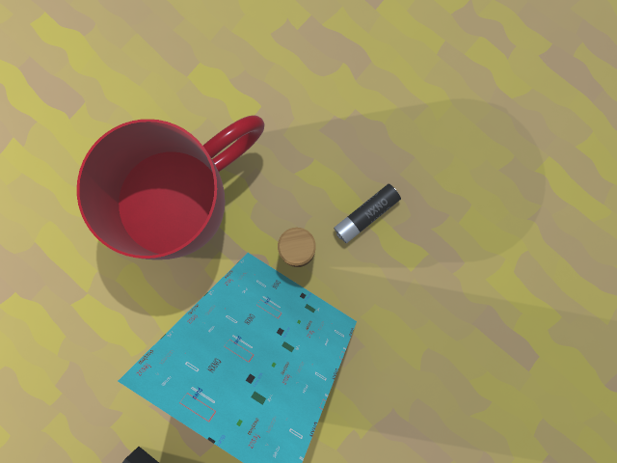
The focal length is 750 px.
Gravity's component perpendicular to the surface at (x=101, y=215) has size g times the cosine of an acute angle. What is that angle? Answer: 87°.
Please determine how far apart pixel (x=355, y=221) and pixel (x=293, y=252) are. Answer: 5.4 centimetres.
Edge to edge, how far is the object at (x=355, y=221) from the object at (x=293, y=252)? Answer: 1.6 centimetres.
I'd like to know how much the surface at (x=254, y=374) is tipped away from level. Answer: 68°.
